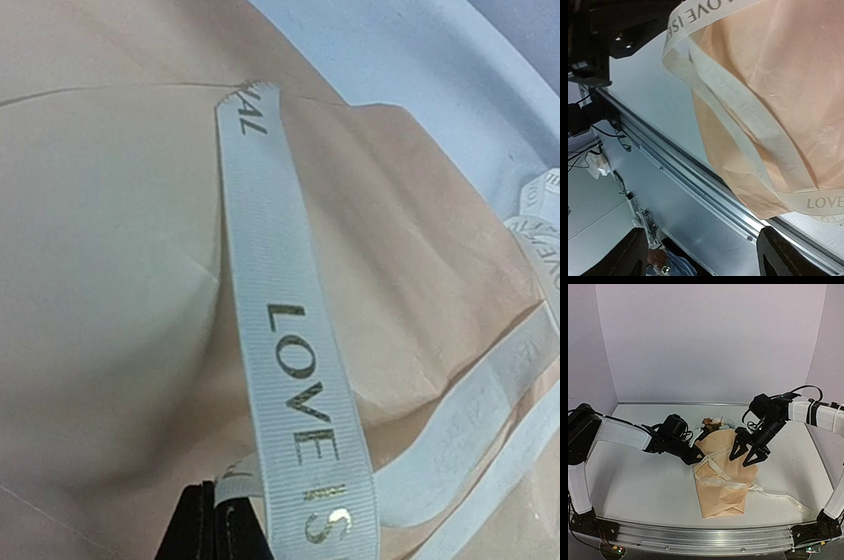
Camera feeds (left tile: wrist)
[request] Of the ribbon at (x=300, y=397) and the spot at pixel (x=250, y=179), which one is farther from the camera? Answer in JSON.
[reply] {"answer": "spot at pixel (x=250, y=179)"}
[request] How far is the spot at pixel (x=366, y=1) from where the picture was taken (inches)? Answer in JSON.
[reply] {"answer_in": 12.6}
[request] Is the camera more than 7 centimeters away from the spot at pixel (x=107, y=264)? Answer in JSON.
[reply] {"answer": true}
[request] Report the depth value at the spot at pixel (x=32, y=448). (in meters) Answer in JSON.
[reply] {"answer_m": 0.095}
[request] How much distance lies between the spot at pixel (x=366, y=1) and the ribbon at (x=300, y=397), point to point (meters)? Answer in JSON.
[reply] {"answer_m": 0.343}
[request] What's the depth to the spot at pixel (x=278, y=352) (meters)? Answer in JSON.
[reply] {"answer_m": 0.096}
